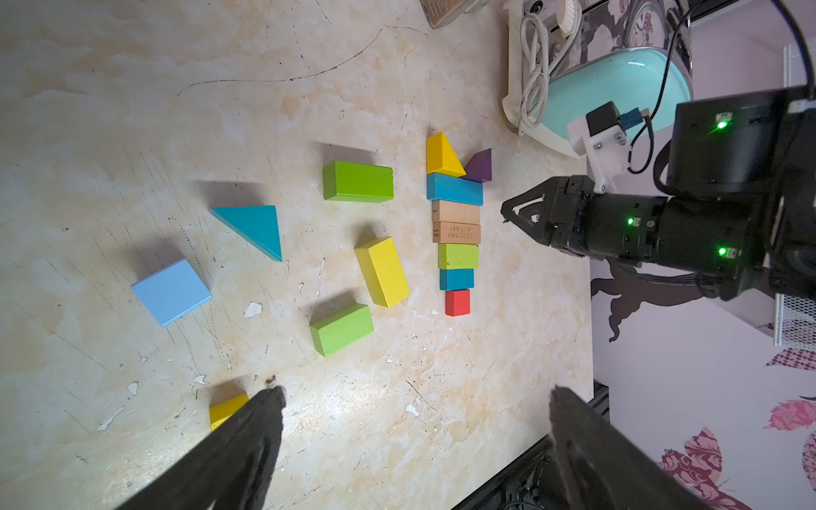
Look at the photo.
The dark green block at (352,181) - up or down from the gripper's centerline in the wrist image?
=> up
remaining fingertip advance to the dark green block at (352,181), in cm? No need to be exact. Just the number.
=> 19
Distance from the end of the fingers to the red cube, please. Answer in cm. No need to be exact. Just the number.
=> 27
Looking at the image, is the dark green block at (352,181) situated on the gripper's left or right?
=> left
